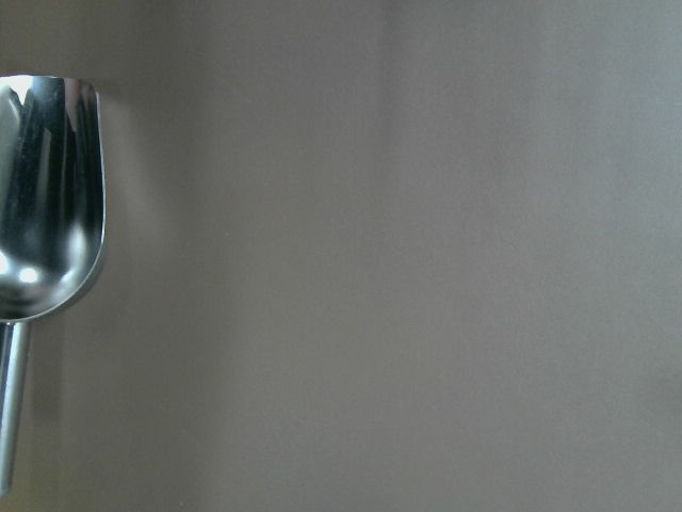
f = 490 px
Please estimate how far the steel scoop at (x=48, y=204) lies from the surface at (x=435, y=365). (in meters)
0.259 m
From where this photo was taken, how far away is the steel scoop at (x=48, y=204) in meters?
0.294 m
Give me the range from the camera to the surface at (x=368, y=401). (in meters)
0.323 m
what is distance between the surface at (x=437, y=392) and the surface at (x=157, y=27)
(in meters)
0.292 m
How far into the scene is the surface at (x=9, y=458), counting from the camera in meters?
0.266 m
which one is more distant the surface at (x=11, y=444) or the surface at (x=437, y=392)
The surface at (x=437, y=392)
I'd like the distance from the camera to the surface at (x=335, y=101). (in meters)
0.310 m
